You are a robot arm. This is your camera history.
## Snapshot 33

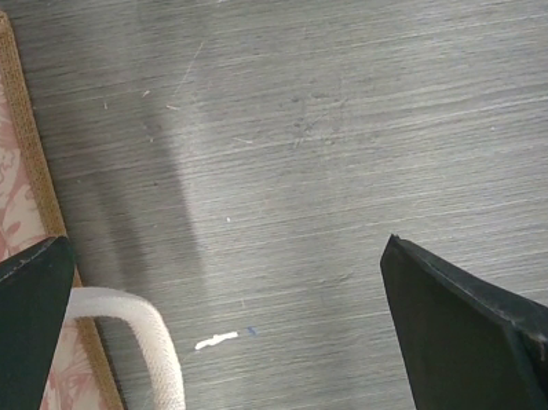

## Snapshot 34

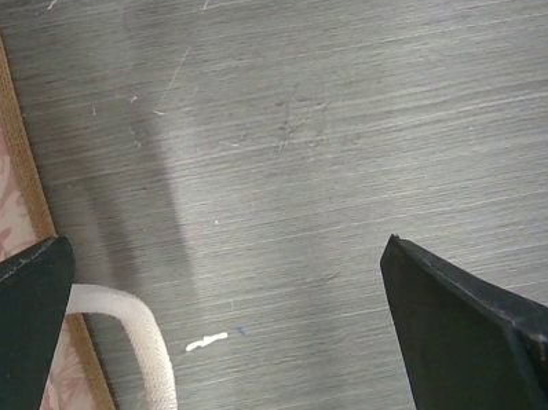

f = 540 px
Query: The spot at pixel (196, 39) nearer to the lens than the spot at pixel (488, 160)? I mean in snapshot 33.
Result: Yes
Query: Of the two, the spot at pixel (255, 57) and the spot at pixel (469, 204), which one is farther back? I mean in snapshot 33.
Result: spot at pixel (469, 204)
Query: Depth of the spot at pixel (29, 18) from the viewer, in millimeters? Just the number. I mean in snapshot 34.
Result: 299
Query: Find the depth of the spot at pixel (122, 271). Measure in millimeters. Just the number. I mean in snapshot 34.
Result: 361
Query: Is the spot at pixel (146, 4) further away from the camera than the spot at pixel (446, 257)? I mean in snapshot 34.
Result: No
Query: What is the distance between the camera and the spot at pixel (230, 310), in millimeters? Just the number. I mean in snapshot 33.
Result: 374
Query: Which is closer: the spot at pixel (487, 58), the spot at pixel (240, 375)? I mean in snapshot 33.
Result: spot at pixel (487, 58)
